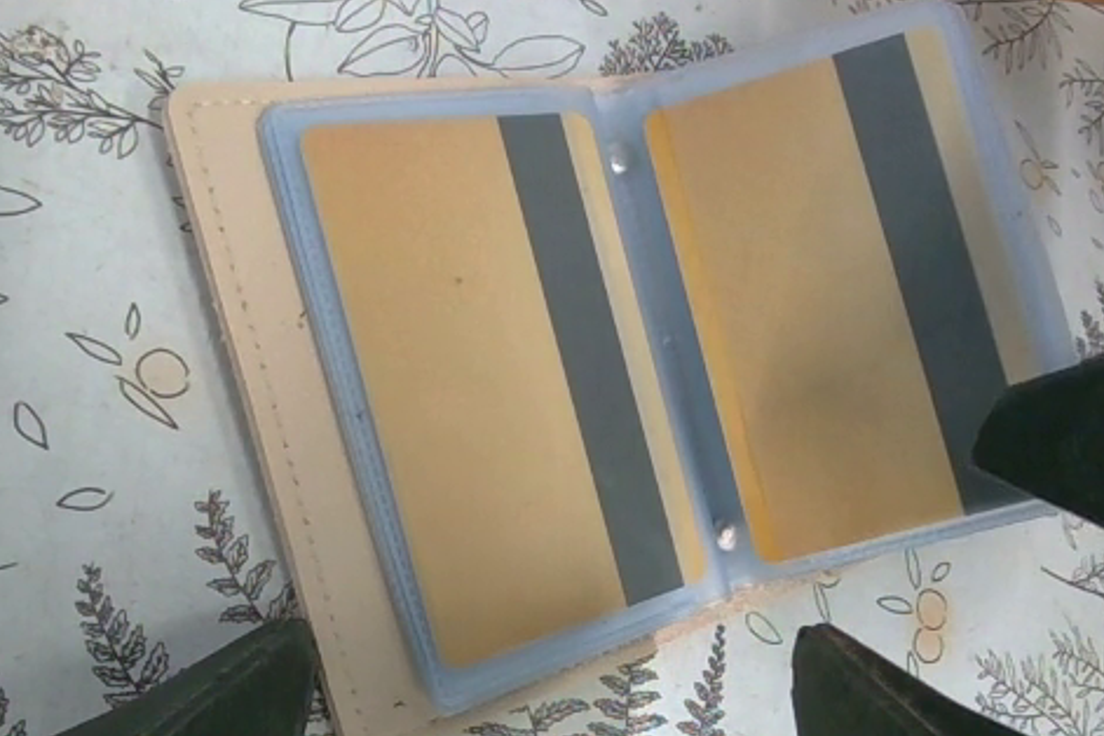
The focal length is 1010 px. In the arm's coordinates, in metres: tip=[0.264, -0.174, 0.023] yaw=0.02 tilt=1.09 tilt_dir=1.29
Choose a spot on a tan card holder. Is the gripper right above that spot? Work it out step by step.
Tan card holder: pixel (240, 301)
Spot straight below the gripper: (515, 647)
Offset right in the image ≈ -0.044 m
Offset up in the image ≈ 0.050 m
Image right, in the arm's axes = (cos(yaw), sin(yaw)) = (cos(0.02), sin(0.02)) = (1.000, 0.020)
Image up, in the arm's axes = (-sin(yaw), cos(yaw)) = (-0.020, 1.000)
Move = offset right × image right + offset up × image up = -0.044 × (1.000, 0.020) + 0.050 × (-0.020, 1.000) = (-0.045, 0.049) m
Target = tip + move = (0.264, -0.174) + (-0.045, 0.049) = (0.219, -0.125) m
Distance to move = √((-0.045)² + 0.049²) = 0.067 m
Lined up (within 0.02 m)? 0.067 ≥ 0.02, so no
